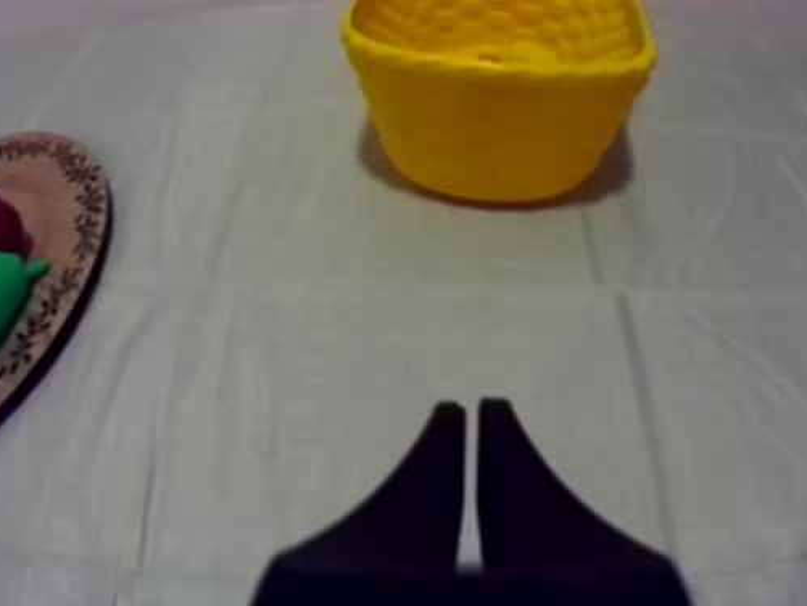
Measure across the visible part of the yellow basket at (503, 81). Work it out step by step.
True span ≈ 14.9 cm
Opposite edges: (368, 100), (632, 100)
Span in pixels = 632 − 368 = 264 px
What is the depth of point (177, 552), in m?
0.233
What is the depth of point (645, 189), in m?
0.415
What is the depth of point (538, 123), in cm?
32.5
